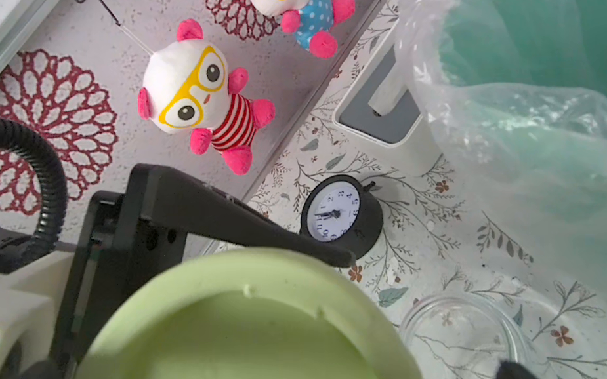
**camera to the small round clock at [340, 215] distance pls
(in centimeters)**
~50.2 centimeters

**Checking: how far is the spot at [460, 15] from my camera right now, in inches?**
~7.9 inches

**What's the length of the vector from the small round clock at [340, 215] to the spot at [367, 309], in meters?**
~0.415 meters

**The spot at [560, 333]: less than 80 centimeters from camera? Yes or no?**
yes

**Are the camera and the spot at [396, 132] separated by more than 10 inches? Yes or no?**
yes

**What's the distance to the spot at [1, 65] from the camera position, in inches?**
~19.2 inches

